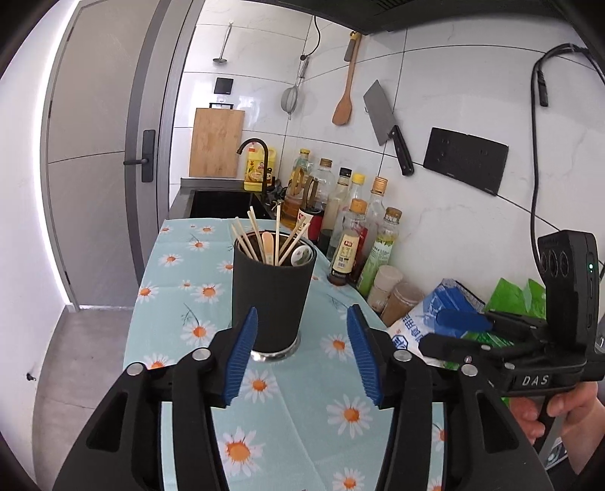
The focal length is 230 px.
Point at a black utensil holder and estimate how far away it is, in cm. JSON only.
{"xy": [278, 290], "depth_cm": 26.9}
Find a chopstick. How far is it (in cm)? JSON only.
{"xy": [305, 227], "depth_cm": 33.2}
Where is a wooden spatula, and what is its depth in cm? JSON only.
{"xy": [341, 116], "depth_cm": 64.9}
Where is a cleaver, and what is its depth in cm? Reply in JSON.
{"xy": [385, 127], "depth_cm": 48.2}
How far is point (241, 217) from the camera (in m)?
1.191
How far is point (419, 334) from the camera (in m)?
0.346
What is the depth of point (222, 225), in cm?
71.8
